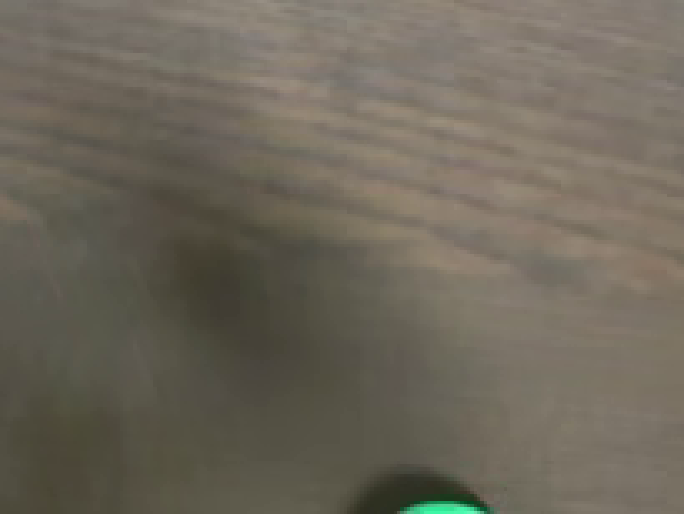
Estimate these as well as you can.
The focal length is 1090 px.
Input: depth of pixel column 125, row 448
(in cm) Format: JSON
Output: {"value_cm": 32.1}
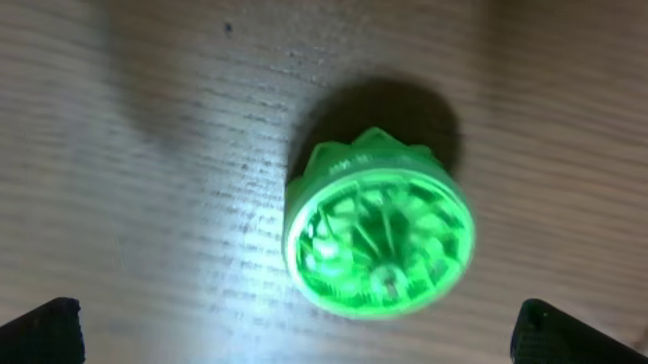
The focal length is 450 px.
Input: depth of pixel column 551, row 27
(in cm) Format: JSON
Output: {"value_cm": 11.9}
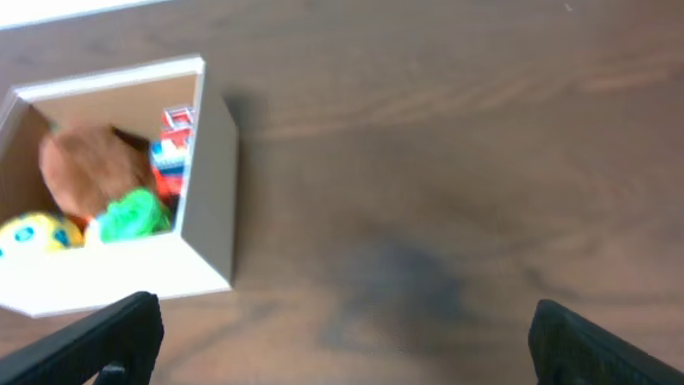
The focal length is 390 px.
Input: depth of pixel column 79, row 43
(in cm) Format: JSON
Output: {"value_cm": 56.4}
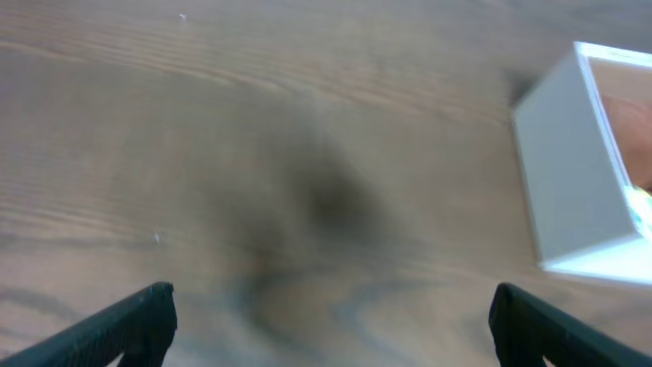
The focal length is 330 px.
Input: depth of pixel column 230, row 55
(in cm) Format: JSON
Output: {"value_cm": 37.9}
